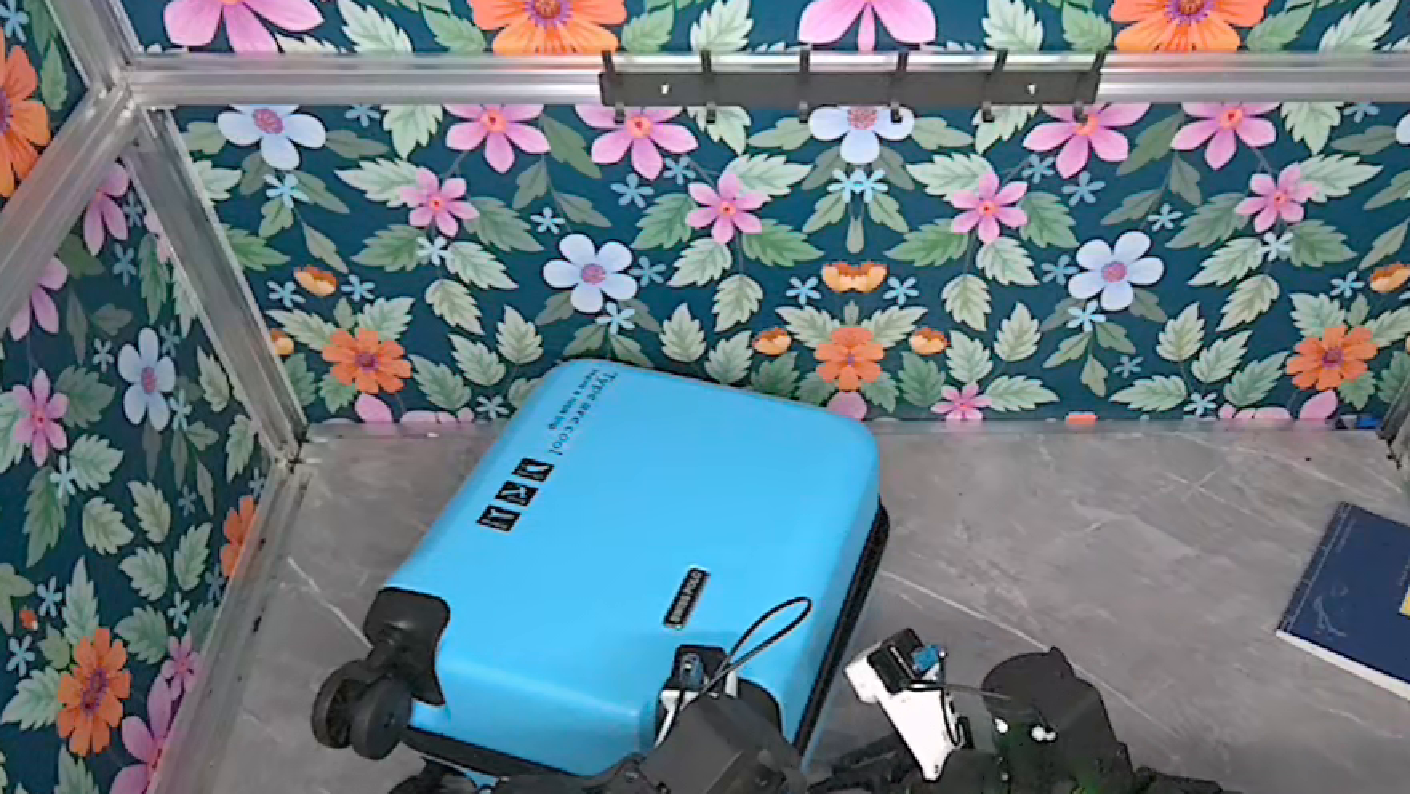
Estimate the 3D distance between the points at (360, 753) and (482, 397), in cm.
53.2
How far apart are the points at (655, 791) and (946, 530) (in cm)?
62.2
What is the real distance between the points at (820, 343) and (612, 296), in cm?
21.2
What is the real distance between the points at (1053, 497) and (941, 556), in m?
0.146
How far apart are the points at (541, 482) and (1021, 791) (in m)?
0.423
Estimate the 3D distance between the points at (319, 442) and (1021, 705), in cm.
86.9
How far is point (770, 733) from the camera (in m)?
0.616
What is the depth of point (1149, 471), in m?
1.195
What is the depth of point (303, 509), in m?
1.184
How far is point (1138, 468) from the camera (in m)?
1.200
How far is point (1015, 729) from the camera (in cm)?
68.5
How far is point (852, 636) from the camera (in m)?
0.939
